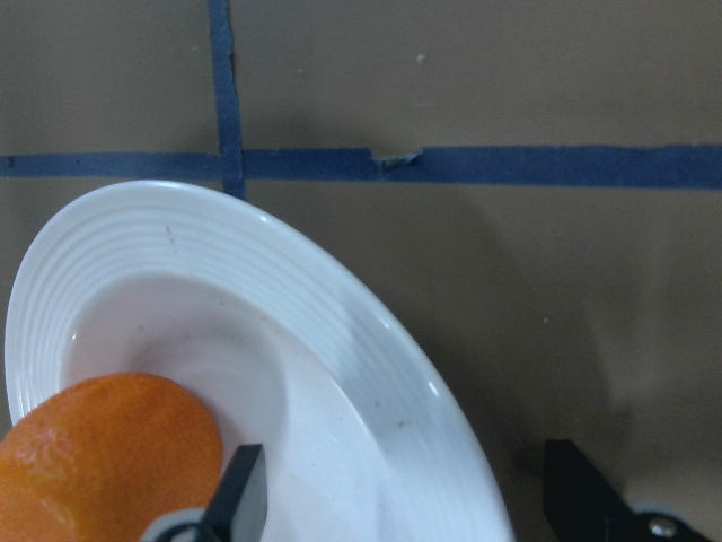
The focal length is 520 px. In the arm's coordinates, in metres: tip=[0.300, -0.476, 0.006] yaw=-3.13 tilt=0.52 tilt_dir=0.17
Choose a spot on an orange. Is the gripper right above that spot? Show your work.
Orange: at (121, 451)
Spot straight below the gripper: (418, 441)
Gap right in the picture ≈ -0.082 m
Gap up in the picture ≈ 0.000 m
Picture right, in the arm's axes = (cos(yaw), sin(yaw)) = (cos(-3.13), sin(-3.13)) = (-1.000, -0.012)
Picture up, in the arm's axes = (-sin(yaw), cos(yaw)) = (0.012, -1.000)
Move = gap right * picture right + gap up * picture up = -0.082 * (-1.000, -0.012) + 0.000 * (0.012, -1.000) = (0.082, 0.001) m
New position = tip + move = (0.300, -0.476) + (0.082, 0.001) = (0.382, -0.475) m
Length of the move = sqrt(0.082^2 + 0.001^2) = 0.082 m
Lined up (within 0.02 m)? 0.082 >= 0.02, so no
